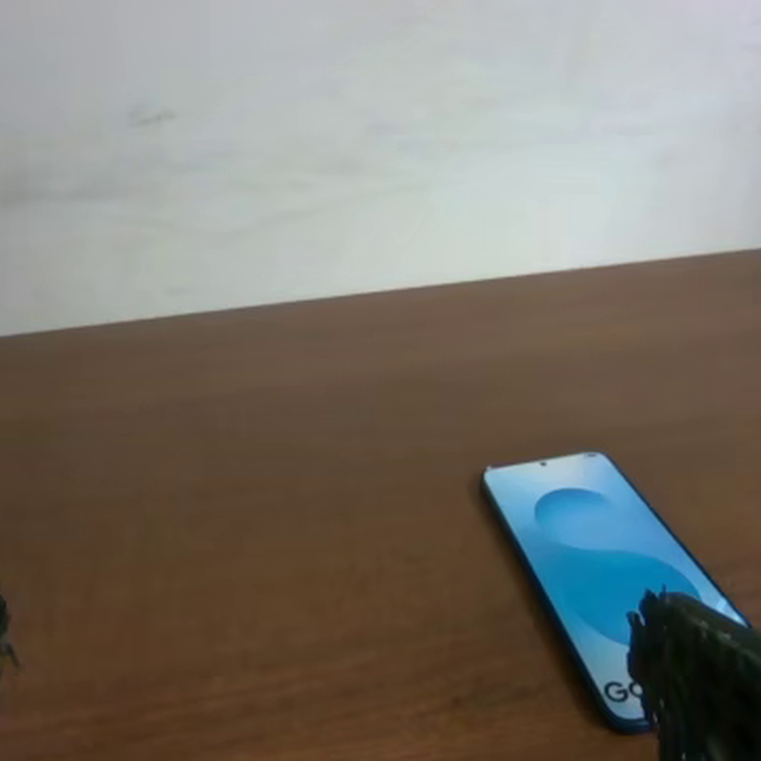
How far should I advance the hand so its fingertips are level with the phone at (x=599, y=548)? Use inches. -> approx. 7.4 inches
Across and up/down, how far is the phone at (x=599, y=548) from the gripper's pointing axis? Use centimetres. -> right by 12.8 centimetres, then down by 14.4 centimetres
